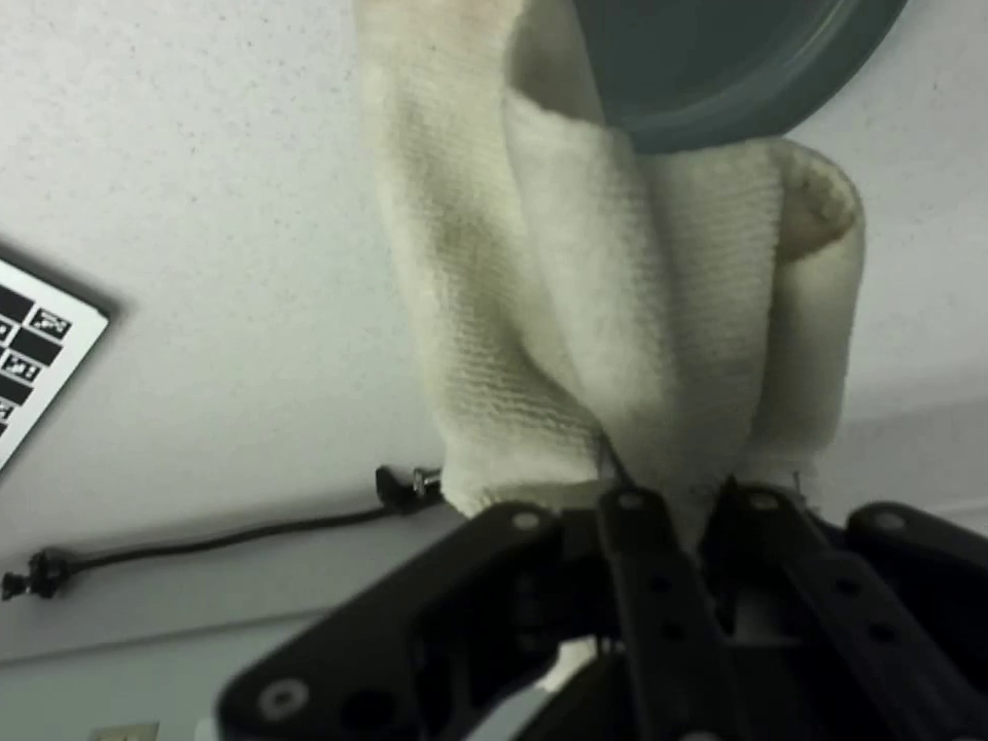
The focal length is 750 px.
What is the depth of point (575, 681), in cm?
9.1
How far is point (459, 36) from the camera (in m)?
0.15
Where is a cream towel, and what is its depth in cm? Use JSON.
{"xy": [632, 284], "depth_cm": 13.8}
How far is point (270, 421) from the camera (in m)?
0.68
